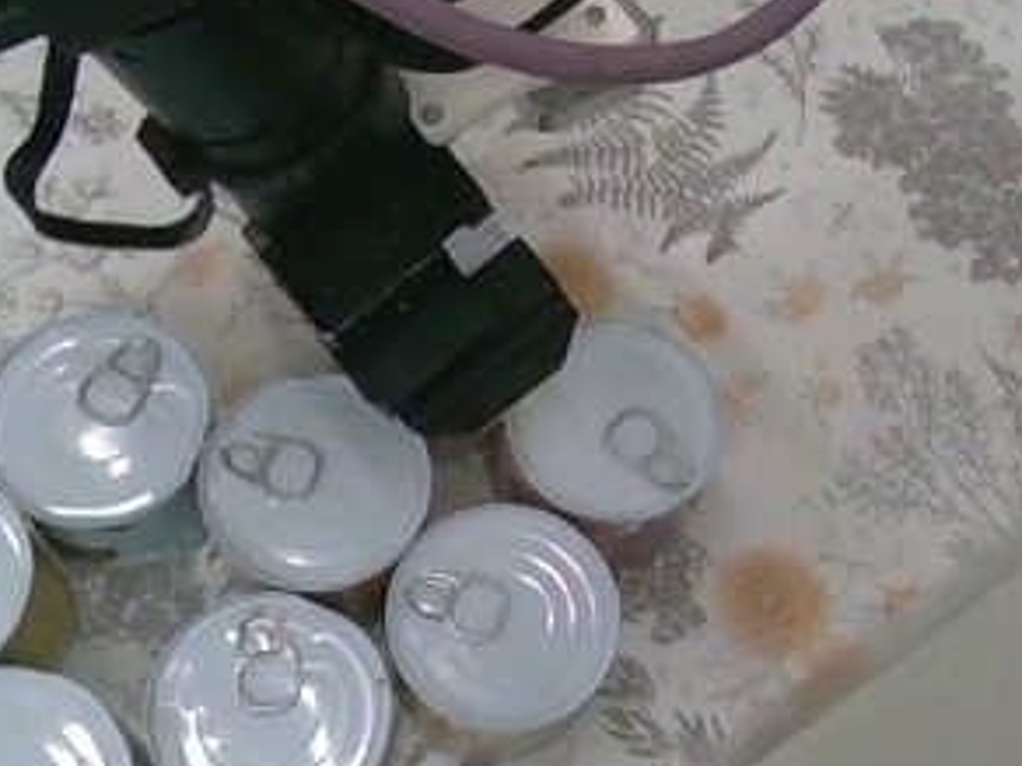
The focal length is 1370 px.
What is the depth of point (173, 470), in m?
0.44
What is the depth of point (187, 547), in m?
0.49
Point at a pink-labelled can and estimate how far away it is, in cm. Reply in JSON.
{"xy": [614, 449], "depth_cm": 46.2}
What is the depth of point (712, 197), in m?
0.56
